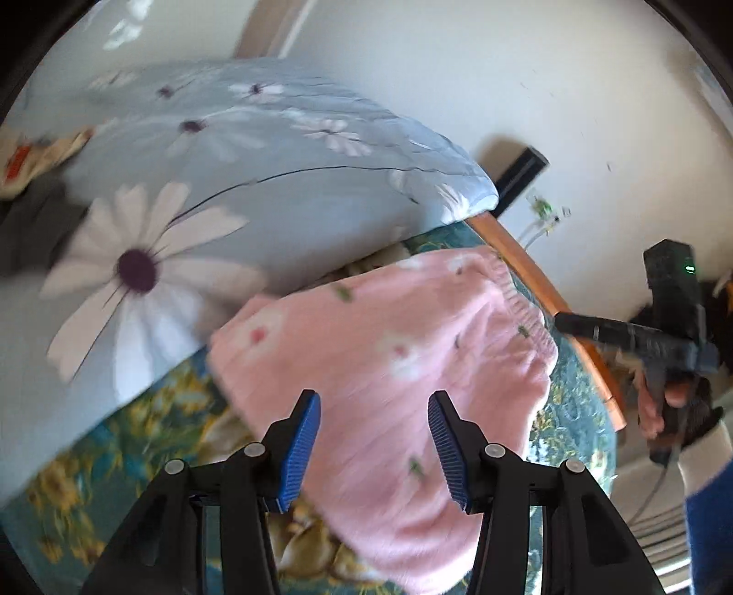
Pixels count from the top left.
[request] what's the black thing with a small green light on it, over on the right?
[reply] it looks like a second handheld gripper, with someone's hand holding it.
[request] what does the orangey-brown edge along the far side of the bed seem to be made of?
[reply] probably wood
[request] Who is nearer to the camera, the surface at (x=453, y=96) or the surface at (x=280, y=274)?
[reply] Pretty sure it's the surface at (x=280, y=274).
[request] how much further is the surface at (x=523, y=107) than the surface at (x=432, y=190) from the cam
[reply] The gap is 691 mm.
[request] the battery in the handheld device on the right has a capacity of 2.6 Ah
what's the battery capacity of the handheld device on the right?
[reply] its battery capacity is 2.6 Ah.
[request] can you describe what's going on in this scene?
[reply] a pink piece of clothing with a flower print is lying on a dark green floral fabric, right in front of a black gripper's open fingers. beside it is a pale blue-grey cover with big white daisies. on the right, someone's hand is holding another black device near a plain light wall.
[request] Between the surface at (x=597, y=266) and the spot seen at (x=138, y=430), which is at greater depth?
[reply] The surface at (x=597, y=266) is the more distant one.
